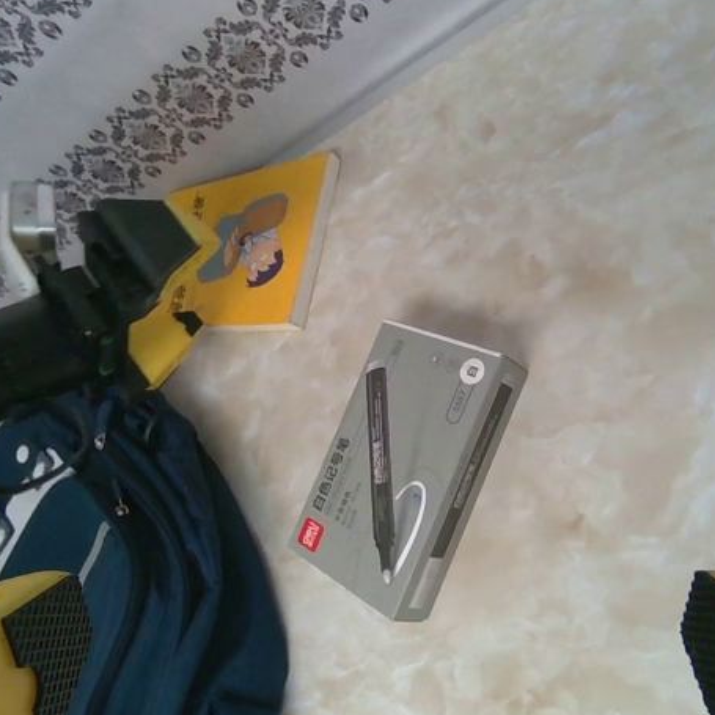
Input: Which direction, left or right, aligns the end effector with the grey box at (x=415, y=465)?
Output: The grey box at (x=415, y=465)? right.
Input: Distance the end effector must still advance to draw even with the grey box at (x=415, y=465)? Report lengths in centimeters.
Output: Roughly 20.3 centimeters ahead of the tips.
